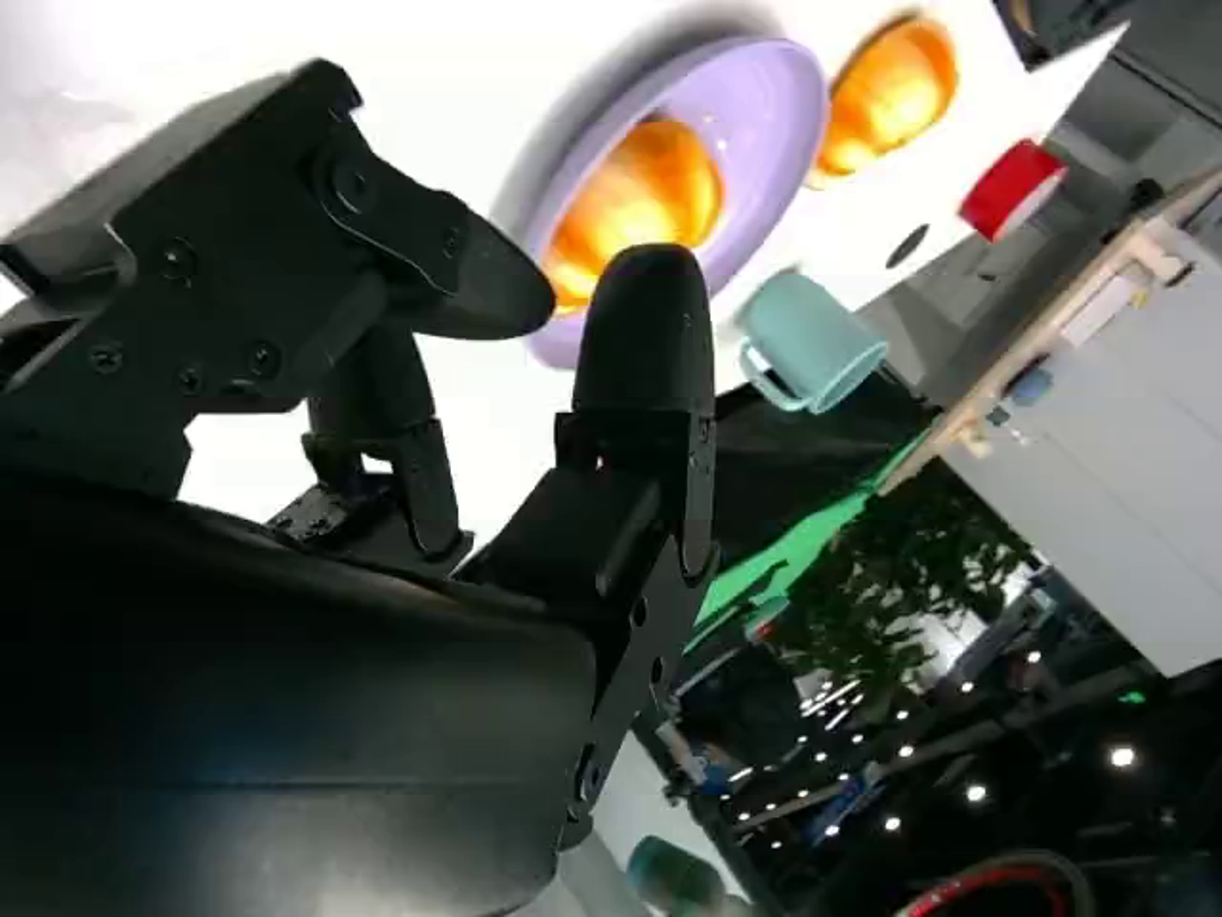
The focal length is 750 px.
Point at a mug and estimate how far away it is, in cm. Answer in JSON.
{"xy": [816, 344], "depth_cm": 56.3}
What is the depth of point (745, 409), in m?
1.18
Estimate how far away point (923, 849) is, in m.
5.13
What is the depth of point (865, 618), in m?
4.32
